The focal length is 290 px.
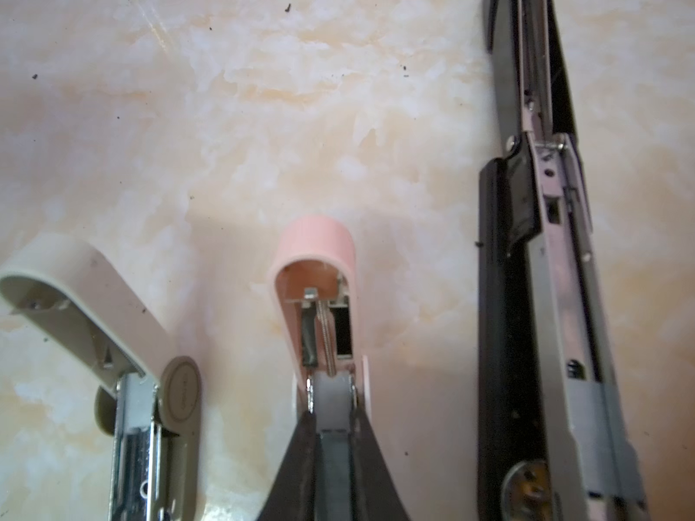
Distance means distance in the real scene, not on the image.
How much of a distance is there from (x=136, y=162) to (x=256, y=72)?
3.61 inches

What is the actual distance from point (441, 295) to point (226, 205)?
0.12 m

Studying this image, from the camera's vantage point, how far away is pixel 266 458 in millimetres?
115

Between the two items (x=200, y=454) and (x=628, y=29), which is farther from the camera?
(x=628, y=29)

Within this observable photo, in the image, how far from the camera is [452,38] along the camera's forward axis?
18.5 cm

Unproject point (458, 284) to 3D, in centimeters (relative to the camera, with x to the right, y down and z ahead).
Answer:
(4.9, 1.0, 13.4)

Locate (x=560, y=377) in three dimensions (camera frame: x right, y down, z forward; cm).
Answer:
(6.3, 3.3, 9.1)

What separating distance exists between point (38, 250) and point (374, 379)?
0.12m

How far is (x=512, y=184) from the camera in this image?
0.13 metres

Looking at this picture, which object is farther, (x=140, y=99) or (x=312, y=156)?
(x=140, y=99)

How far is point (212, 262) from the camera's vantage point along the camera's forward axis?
144mm

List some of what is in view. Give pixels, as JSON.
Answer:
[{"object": "opened pink stapler", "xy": [316, 257]}, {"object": "flat dark-grey staple strip", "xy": [333, 469]}]

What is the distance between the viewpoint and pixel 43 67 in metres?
0.20

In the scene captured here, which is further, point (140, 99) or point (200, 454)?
point (140, 99)

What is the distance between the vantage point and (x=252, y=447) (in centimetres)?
11.6

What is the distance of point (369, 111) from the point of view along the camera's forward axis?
0.17 m

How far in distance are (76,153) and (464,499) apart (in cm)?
26.5

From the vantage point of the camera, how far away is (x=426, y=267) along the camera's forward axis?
138 mm
